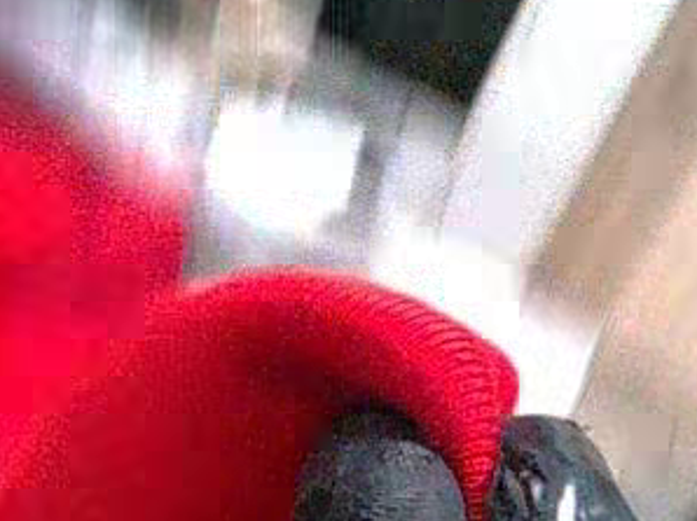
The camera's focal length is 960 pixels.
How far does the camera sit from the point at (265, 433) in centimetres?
9.6cm
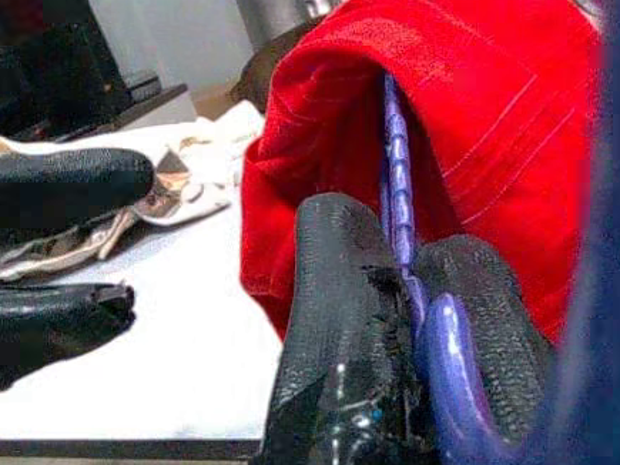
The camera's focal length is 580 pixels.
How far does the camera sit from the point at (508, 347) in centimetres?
6.2cm
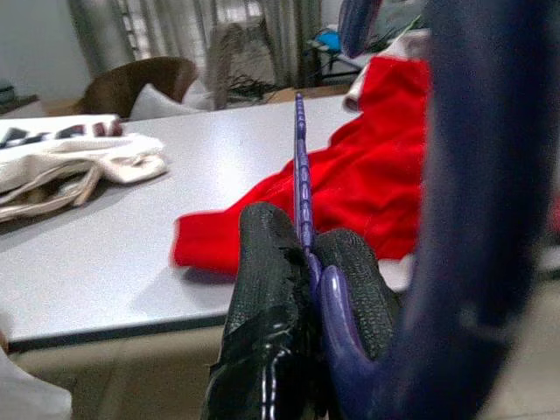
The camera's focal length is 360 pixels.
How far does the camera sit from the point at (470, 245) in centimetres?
5.2cm
